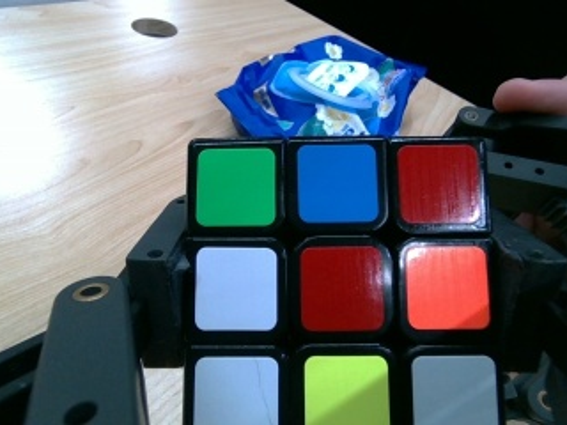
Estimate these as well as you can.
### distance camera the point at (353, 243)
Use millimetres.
76

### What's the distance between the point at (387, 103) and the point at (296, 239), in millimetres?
308

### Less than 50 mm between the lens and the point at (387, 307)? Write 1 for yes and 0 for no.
0

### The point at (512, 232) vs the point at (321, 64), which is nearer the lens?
point at (512, 232)

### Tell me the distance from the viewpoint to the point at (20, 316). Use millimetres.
186

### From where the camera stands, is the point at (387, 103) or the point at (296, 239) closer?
point at (296, 239)

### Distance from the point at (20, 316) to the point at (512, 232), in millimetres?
210

